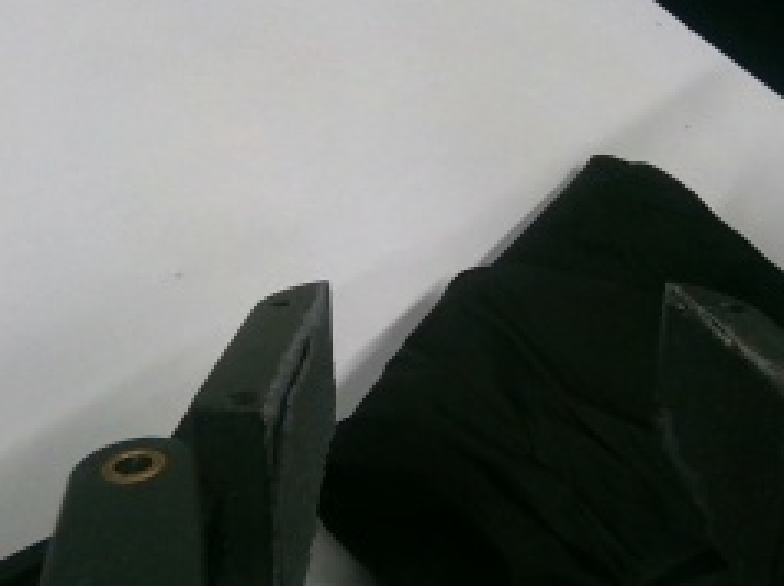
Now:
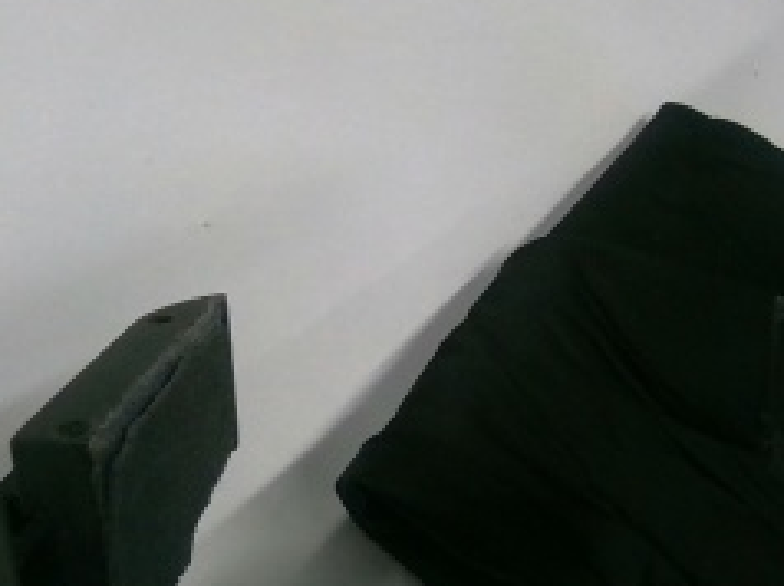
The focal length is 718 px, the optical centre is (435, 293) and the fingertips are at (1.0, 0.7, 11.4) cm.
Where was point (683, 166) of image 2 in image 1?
[605, 207]
